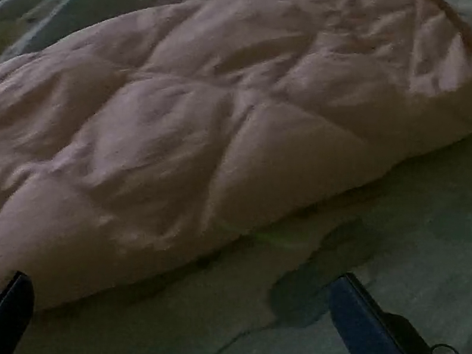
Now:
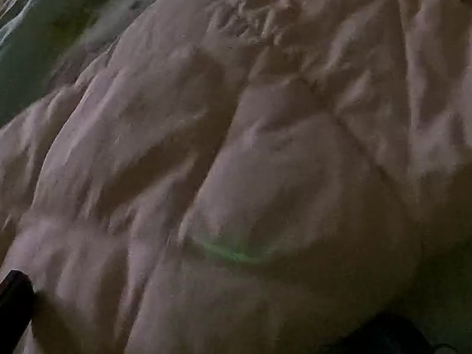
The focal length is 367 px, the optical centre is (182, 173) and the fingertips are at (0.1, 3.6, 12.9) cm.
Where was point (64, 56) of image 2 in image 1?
out of view
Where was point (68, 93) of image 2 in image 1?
[182, 7]
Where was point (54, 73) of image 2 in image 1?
out of view
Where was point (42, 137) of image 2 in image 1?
[161, 26]
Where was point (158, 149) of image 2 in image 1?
[268, 43]
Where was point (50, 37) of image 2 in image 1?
out of view
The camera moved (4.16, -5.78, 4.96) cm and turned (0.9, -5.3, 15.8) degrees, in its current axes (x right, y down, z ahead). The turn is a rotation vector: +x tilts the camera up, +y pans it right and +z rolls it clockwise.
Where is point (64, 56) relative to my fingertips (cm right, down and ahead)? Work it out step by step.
Match in image 1: out of view, so can't triangulate
Depth by eye ≈ 19.1 cm
Right of the camera ≈ -6.7 cm
Down from the camera ≈ -6.6 cm
From the fingertips = (right, down, depth) - fingertips = (-6.7, -6.6, 19.1) - (0.1, 3.6, 12.9) = (-6.8, -10.2, 6.2) cm
If I closed now, would that point be between the fingertips? no
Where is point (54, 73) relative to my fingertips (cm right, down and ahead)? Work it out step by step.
Match in image 1: out of view, so can't triangulate
Depth by eye ≈ 18.8 cm
Right of the camera ≈ -7.1 cm
Down from the camera ≈ -5.6 cm
From the fingertips = (right, down, depth) - fingertips = (-7.1, -5.6, 18.8) - (0.1, 3.6, 12.9) = (-7.2, -9.2, 5.9) cm
If I closed now, would that point be between the fingertips? no
